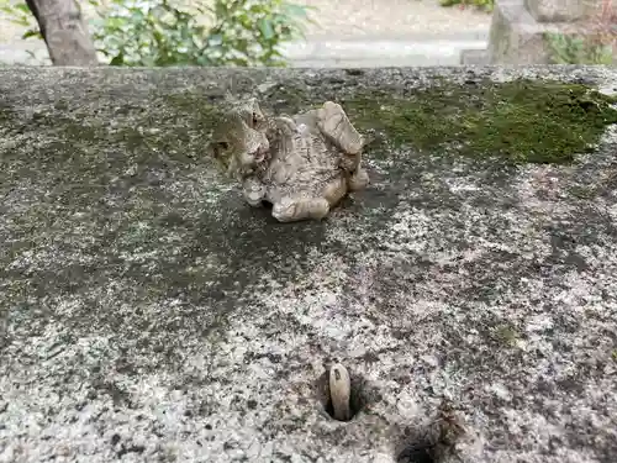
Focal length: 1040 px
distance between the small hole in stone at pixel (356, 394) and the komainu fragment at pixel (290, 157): 0.120 metres
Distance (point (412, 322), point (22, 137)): 0.242 metres
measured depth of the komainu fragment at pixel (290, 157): 0.462 metres
